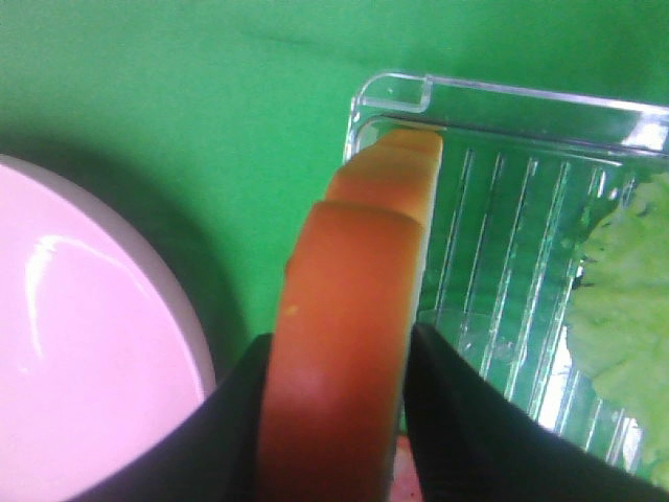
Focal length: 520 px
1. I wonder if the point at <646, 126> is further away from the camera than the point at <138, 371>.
No.
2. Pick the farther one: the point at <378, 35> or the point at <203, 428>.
My answer is the point at <378, 35>.
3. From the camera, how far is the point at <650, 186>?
Maybe 0.166 meters.
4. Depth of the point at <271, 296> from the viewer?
Looks like 0.218 meters.
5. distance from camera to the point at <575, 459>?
It's 0.068 meters away.
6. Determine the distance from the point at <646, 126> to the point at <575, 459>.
Around 0.148 meters, point to point.
